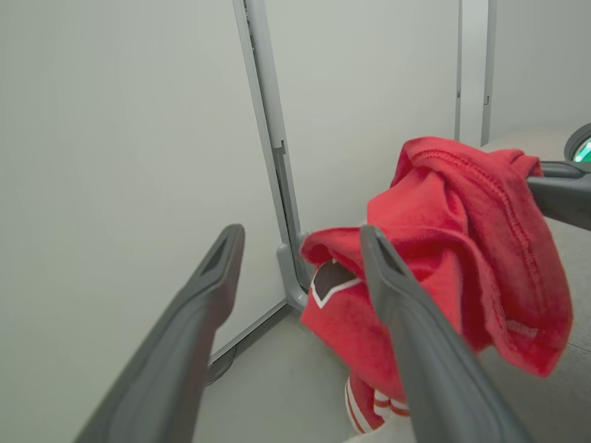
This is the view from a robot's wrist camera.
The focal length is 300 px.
The point at (247, 202) is at a depth of 27.7 inches.
The photo places the point at (545, 106) at a depth of 40.4 inches.
The depth offset of the point at (510, 53) relative to the point at (10, 158) is 24.7 inches.
Straight-line distance, the point at (510, 53) to the point at (348, 64): 28.5 inches.
Looking through the camera, the point at (348, 64) is about 32.4 inches away.
